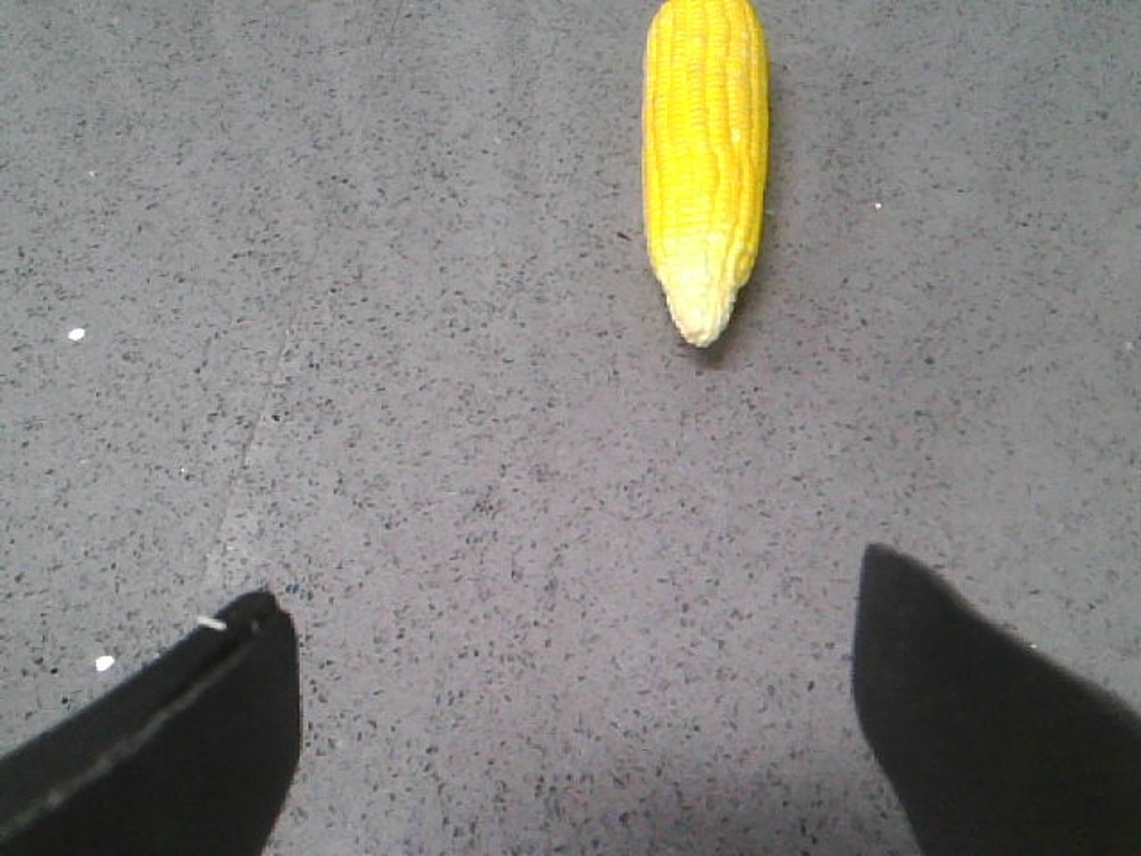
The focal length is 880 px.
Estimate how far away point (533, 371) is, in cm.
32.1
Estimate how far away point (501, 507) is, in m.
0.289
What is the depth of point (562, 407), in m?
0.311
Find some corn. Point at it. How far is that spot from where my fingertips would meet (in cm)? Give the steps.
Where the fingertips would meet: pixel (587, 648), depth: about 11.7 cm
Corn: pixel (706, 63), depth: about 35.0 cm
Forward = object depth - fingertip depth = 35.0 - 11.7 = 23.3 cm
Right of the fingertips: about 5.3 cm
Down from the fingertips: about -16.8 cm
Distance = sqrt(forward^2 + right^2 + down^2) = sqrt(23.3^2 + 5.3^2 + (-16.8)^2) = 29.2 cm
